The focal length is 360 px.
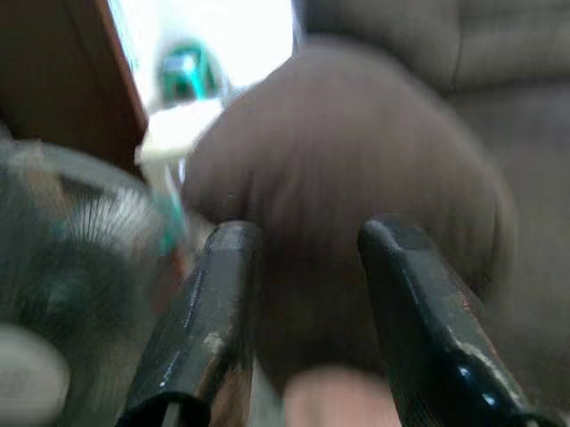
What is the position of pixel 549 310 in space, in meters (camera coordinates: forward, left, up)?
(0.286, -0.207, -0.080)

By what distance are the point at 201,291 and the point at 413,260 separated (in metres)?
0.041

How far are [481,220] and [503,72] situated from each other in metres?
0.724

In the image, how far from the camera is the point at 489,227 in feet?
0.773

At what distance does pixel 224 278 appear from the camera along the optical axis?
0.066 meters

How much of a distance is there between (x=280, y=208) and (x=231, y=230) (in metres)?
0.134

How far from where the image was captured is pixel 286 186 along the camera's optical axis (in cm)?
22.0

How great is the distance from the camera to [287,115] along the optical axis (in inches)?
9.88

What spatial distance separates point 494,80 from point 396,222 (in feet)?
2.832

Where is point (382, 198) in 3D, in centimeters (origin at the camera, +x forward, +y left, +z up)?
(22.0, -5.7, 0.7)

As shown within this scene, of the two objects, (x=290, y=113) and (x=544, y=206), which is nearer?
(x=290, y=113)

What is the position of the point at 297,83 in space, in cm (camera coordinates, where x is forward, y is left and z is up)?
(30.7, -0.7, 10.8)

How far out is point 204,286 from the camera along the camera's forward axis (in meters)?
0.064

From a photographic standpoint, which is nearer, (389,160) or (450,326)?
(450,326)

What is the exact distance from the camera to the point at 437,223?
223 millimetres

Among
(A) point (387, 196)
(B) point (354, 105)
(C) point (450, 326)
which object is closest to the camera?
(C) point (450, 326)

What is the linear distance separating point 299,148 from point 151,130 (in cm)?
97.6

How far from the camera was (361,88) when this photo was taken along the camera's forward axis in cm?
29.9

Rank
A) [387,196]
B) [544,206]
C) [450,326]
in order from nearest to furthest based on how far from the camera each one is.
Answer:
[450,326] → [387,196] → [544,206]

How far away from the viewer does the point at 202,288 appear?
6.4 centimetres

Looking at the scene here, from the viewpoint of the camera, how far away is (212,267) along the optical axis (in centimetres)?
6.9

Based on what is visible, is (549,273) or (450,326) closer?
(450,326)

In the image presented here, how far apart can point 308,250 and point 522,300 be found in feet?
0.636
